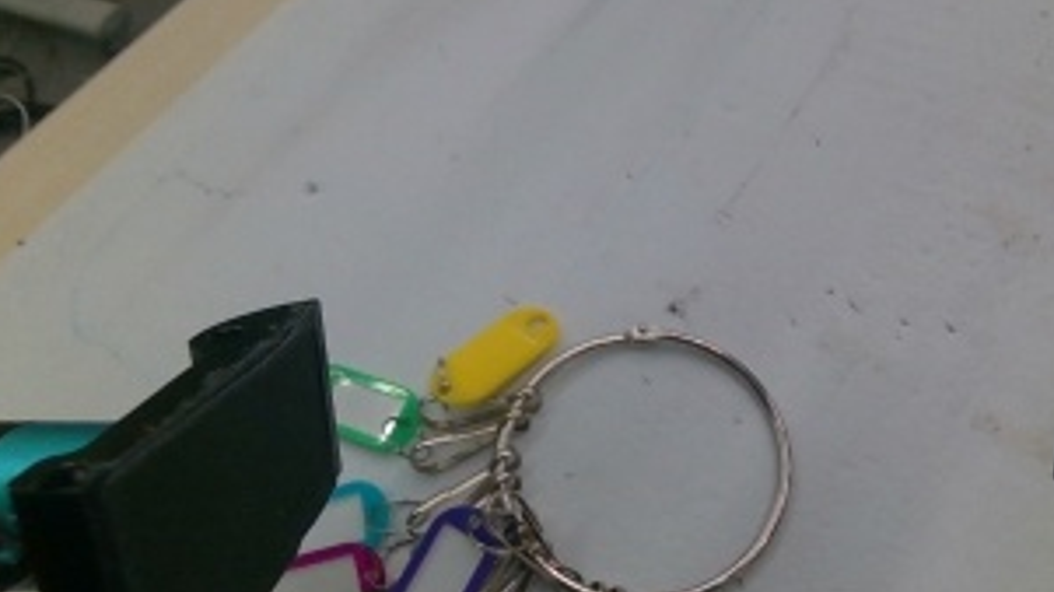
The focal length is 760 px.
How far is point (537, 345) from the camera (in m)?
0.252
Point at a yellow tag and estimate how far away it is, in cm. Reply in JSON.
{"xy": [512, 341], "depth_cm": 25.2}
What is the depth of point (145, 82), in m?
0.362
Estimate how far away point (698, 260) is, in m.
0.267
